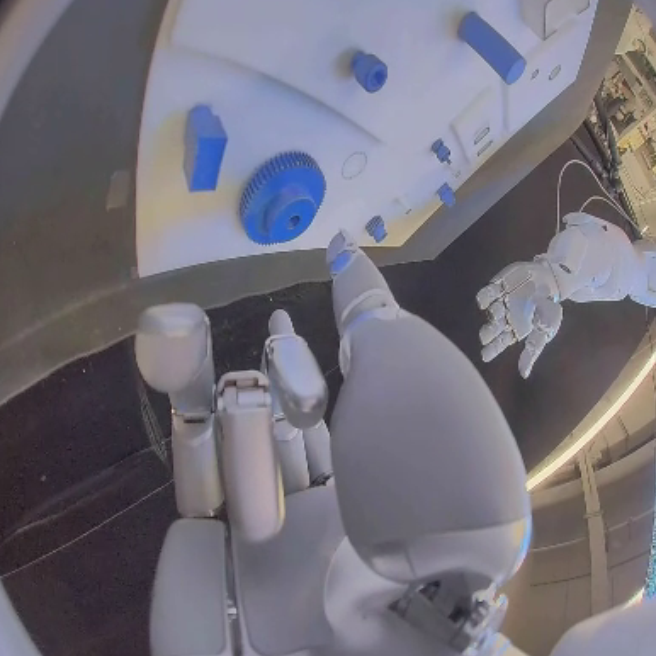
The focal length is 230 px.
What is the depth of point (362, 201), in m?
0.211
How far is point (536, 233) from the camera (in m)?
0.550
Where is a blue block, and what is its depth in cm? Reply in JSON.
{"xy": [204, 136], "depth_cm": 5.9}
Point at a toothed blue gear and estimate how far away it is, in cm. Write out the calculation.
Location: (284, 194)
Endpoints: (259, 242), (304, 154)
Size in pixels = sqrt((304 - 259)**2 + (242 - 154)**2) = 99 px
Real size ~ 5.5 cm
Depth = focal length * real size / size in pixels = 230 * 5.5 / 99 = 12.8 cm
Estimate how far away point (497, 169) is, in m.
0.333
